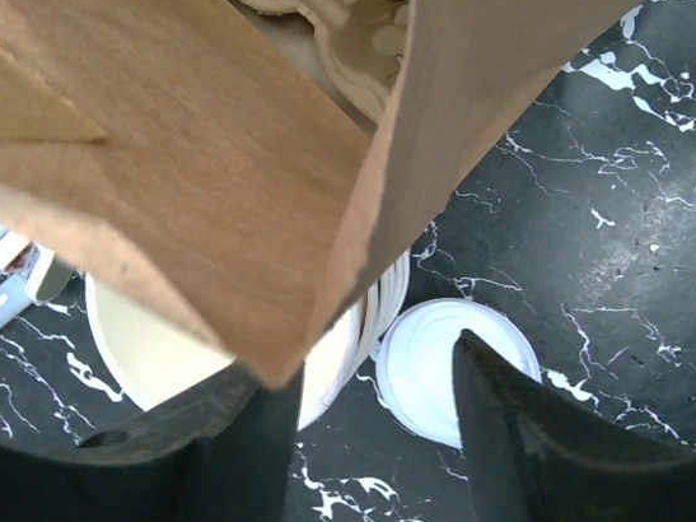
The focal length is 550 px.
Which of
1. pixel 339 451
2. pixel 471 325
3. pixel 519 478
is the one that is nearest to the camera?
pixel 519 478

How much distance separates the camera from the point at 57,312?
16.26 inches

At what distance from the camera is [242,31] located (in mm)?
282

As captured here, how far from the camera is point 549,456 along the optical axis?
60 millimetres

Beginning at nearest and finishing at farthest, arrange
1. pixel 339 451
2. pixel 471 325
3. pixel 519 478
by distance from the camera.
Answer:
1. pixel 519 478
2. pixel 471 325
3. pixel 339 451

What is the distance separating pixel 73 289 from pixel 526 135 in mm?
330

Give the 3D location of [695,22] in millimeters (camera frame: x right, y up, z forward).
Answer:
(195, 134, 294)

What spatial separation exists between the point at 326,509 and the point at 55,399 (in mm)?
219

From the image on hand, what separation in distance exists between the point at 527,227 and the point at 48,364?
356 mm

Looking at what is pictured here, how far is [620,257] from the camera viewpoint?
316 millimetres

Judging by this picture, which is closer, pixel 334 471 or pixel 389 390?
pixel 389 390

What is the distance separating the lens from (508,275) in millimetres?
333

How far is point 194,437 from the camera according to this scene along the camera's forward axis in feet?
0.235

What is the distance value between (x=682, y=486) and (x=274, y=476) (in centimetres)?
8.1

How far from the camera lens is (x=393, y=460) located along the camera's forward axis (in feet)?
1.192

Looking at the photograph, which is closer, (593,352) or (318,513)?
(593,352)

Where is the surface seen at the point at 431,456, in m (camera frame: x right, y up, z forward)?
(0.056, -0.128, 0.357)

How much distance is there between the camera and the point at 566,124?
0.316 meters

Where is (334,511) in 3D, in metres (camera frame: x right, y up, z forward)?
(-0.009, -0.173, 0.378)

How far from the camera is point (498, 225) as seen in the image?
1.087 feet

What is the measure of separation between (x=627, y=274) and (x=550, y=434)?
283 mm

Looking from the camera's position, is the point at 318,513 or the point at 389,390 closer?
the point at 389,390

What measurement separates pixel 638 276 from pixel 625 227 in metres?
0.031
